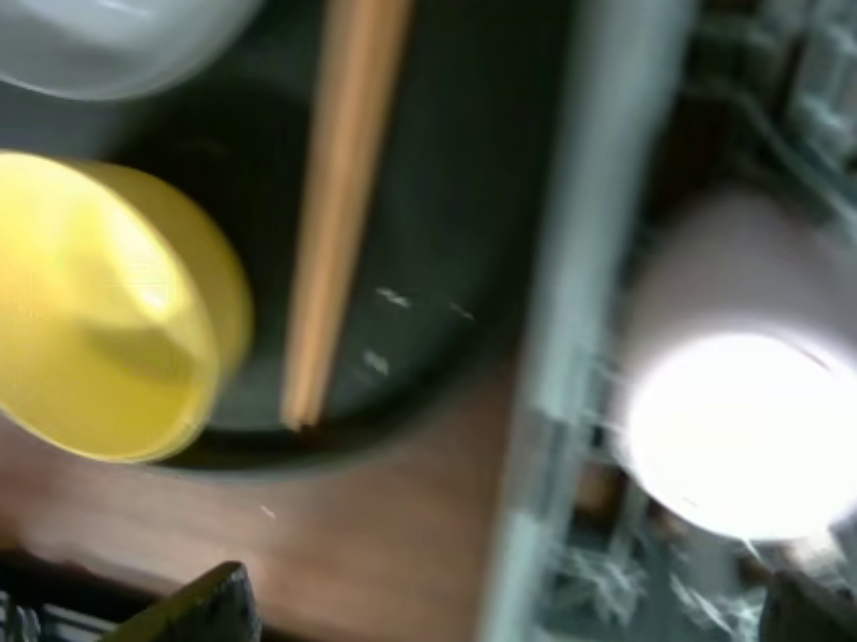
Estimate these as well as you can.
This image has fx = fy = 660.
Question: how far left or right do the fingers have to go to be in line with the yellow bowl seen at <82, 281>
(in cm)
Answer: 18.3 cm left, approximately.

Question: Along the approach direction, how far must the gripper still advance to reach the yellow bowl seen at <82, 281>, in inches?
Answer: About 7.9 in along the axis.

